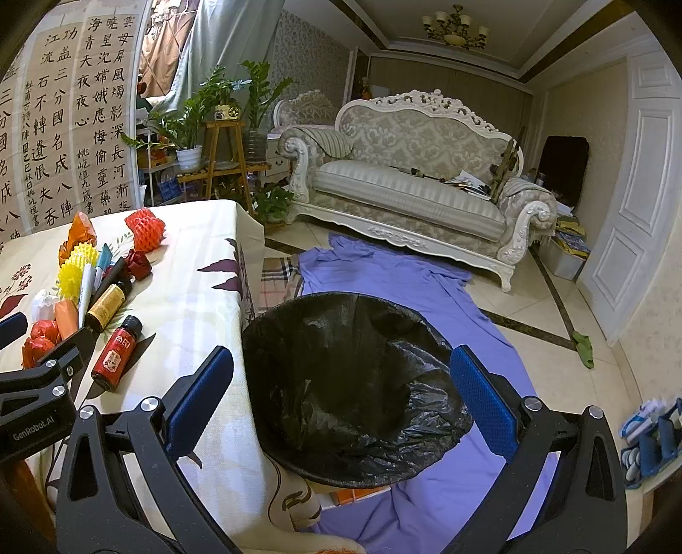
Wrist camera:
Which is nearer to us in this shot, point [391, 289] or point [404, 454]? Point [404, 454].
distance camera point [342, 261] Approximately 5.0 ft.
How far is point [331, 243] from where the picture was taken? Approximately 5.5 ft.
